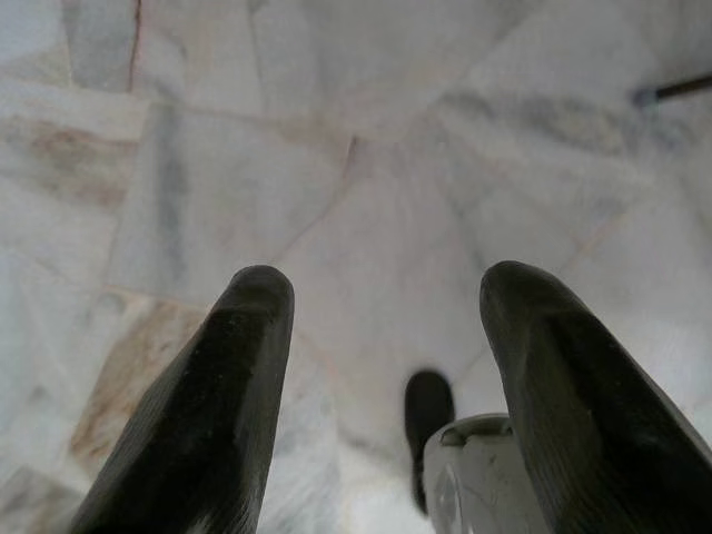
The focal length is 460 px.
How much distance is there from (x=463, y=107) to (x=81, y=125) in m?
0.624

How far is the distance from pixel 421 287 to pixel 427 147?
21.6cm

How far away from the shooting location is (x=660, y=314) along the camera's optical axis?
64.2 cm

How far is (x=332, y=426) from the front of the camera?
647 mm

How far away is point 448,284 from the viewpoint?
66.3 centimetres

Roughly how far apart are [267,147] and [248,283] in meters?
0.665

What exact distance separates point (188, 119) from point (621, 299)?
2.355ft

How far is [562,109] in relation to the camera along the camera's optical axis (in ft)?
2.254

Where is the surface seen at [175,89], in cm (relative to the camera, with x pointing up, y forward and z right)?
(29.2, 73.9, -30.3)

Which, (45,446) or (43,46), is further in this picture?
(43,46)

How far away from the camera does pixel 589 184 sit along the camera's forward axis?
0.669m

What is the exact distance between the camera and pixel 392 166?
27.26 inches

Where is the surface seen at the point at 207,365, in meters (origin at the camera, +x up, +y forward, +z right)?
(-0.013, 0.061, -0.021)

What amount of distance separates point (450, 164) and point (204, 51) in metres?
0.447

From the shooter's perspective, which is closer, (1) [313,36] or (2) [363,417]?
(2) [363,417]

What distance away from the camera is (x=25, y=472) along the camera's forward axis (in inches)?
26.58

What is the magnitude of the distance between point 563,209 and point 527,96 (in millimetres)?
185

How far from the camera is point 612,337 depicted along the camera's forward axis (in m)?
0.070

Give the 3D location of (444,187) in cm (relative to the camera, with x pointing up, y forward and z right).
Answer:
(12.0, 68.3, 12.8)

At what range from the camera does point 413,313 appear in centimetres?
66.1
